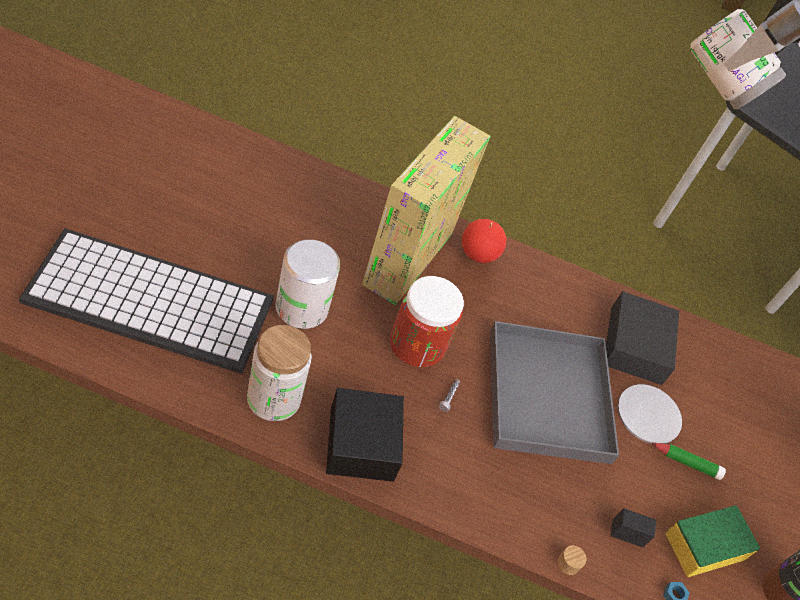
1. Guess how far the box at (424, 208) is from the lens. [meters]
1.17 m
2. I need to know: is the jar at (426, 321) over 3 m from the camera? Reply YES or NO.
NO
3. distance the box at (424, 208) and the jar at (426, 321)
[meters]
0.14 m
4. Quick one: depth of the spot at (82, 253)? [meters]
1.24 m
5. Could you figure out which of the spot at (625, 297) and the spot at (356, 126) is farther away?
the spot at (356, 126)
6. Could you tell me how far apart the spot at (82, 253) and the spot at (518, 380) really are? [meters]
0.62 m
